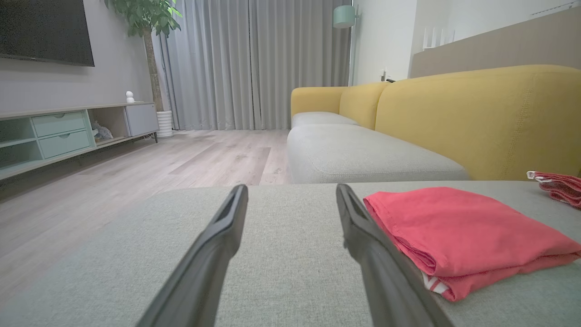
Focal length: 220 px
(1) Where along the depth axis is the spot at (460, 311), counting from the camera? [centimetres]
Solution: 20.0
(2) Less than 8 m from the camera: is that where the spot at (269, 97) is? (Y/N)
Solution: Y
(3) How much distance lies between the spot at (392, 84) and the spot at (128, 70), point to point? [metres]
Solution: 3.003
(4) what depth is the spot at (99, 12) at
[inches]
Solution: 86.4
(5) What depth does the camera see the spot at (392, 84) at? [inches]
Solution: 59.1
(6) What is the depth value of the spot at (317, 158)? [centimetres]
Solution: 81.7
